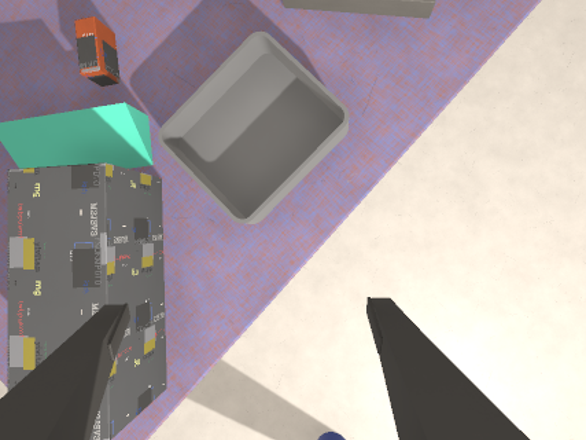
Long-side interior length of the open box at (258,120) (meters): 0.124 meters
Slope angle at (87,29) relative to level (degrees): 1 degree
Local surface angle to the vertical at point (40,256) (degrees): 90 degrees
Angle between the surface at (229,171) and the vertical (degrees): 90 degrees
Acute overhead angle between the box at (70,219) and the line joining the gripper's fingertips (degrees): 89 degrees
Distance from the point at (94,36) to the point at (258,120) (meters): 0.164 meters
